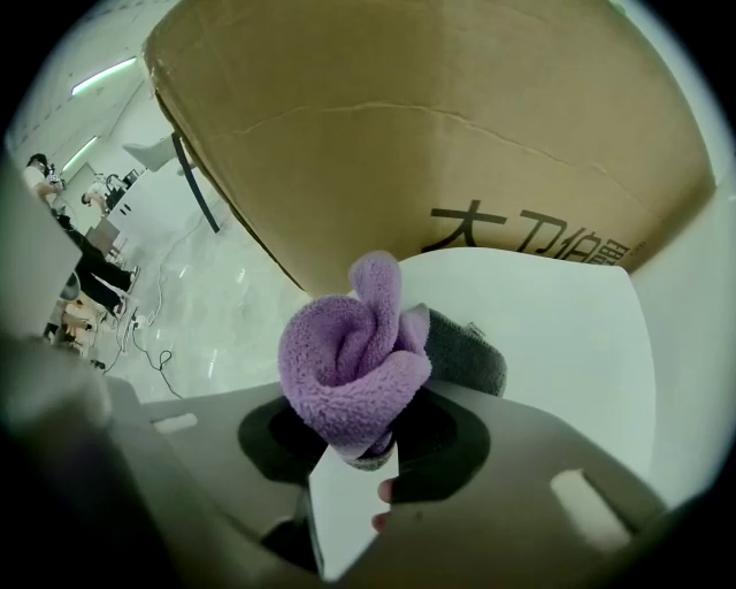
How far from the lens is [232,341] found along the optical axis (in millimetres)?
563

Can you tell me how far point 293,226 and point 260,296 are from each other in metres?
0.580

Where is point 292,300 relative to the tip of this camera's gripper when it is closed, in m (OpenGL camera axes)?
(-0.279, 0.008, -0.510)

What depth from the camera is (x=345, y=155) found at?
0.372 feet

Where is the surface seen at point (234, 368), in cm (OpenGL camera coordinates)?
(-50.2, -29.7, -51.6)

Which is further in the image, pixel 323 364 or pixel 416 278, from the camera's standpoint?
pixel 416 278

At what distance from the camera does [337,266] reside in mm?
253

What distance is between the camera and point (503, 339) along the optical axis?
0.420 ft

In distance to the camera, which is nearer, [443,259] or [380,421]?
[380,421]

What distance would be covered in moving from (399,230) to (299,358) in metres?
0.156

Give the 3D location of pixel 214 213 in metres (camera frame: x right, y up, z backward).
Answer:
(-1.158, 0.562, -0.985)

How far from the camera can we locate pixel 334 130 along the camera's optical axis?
95 millimetres

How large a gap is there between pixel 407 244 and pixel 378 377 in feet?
0.524

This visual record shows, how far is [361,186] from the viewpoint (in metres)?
0.138

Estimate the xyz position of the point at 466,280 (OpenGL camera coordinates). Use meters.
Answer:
(0.089, 0.008, -0.148)

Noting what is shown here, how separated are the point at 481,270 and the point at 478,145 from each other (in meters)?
0.107

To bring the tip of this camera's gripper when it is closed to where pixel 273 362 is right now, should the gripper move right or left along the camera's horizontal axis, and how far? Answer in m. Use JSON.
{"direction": "left", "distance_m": 0.320}

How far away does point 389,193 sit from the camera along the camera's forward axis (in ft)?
0.462

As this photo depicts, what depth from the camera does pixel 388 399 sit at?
6.5 centimetres

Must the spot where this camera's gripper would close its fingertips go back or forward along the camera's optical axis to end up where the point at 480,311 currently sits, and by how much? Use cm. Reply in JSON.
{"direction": "forward", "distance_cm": 3.2}

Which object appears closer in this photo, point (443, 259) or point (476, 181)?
point (476, 181)

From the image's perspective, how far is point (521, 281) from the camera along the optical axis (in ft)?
0.462

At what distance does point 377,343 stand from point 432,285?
8.7 centimetres

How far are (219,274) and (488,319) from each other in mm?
1041

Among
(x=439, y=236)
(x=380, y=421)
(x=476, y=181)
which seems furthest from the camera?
(x=439, y=236)

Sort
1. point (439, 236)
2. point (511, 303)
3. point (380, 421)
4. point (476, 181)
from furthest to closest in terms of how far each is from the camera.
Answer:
1. point (439, 236)
2. point (511, 303)
3. point (476, 181)
4. point (380, 421)

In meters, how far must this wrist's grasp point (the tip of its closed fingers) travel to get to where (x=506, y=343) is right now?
0.129
